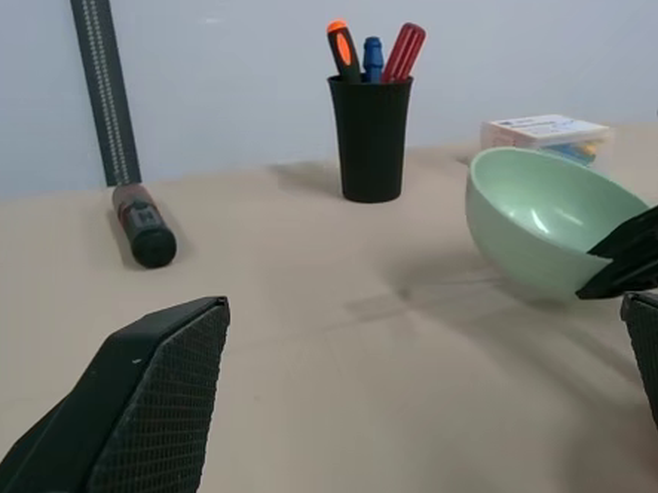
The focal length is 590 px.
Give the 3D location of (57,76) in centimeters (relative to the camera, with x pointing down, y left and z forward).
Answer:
(-19.9, 31.7, 71.5)

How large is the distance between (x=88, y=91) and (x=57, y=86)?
3.4 cm

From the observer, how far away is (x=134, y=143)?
764 mm

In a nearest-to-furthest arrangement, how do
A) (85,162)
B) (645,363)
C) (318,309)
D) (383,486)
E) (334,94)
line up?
(645,363), (383,486), (318,309), (334,94), (85,162)

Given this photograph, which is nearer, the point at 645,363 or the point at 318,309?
the point at 645,363

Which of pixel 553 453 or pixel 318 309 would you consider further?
pixel 318 309

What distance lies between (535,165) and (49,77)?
578 millimetres

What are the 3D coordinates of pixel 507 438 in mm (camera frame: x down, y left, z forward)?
(92, -85, 273)

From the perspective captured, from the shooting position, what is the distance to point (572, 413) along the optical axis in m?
0.28

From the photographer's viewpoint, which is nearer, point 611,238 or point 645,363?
point 645,363

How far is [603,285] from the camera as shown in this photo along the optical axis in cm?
31.3

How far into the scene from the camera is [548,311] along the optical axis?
0.38m

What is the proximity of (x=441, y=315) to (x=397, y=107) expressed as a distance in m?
0.25

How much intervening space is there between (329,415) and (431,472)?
0.07 metres

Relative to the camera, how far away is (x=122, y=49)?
73.0 cm

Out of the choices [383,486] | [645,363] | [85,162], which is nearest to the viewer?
[645,363]

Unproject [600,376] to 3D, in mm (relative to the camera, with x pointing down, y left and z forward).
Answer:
(71, -148, 308)

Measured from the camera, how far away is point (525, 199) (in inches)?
16.19

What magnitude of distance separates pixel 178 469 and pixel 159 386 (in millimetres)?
13

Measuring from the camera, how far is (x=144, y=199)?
0.54 m

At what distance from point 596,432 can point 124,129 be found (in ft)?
2.16

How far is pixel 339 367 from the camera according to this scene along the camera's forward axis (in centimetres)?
34.1

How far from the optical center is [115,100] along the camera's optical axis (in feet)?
2.43
